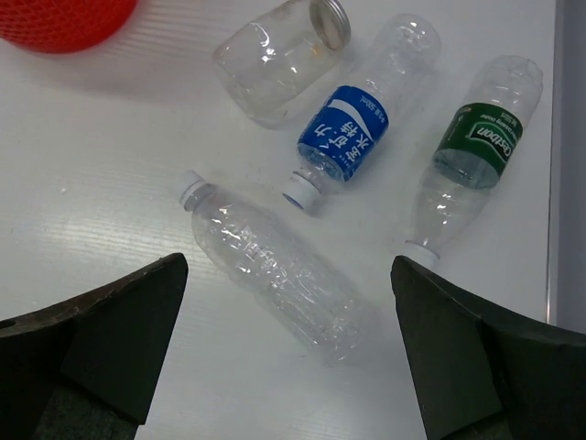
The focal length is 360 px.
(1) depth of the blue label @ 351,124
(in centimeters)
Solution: 31.0 cm
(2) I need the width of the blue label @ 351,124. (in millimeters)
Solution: 57 mm
